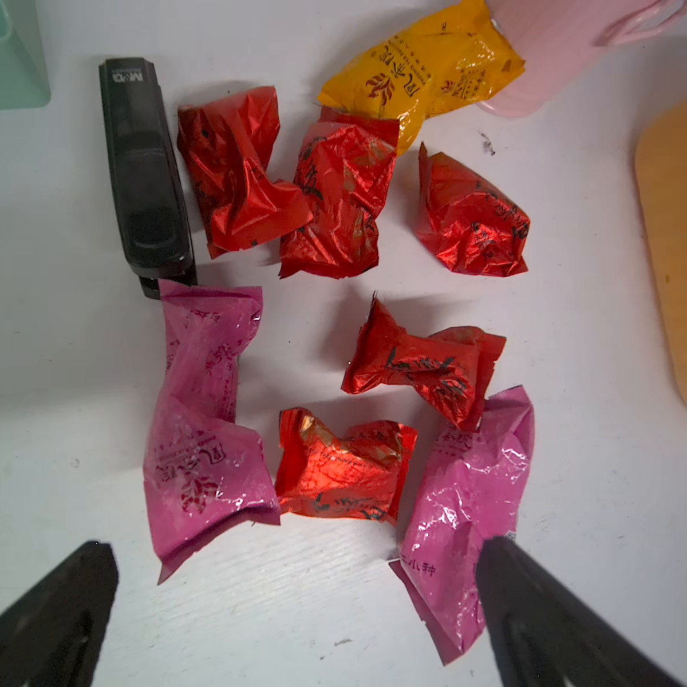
Q: am I lined up on the pink tea bag at (208, 478) to within 2.1 cm
Return a boolean.
A: False
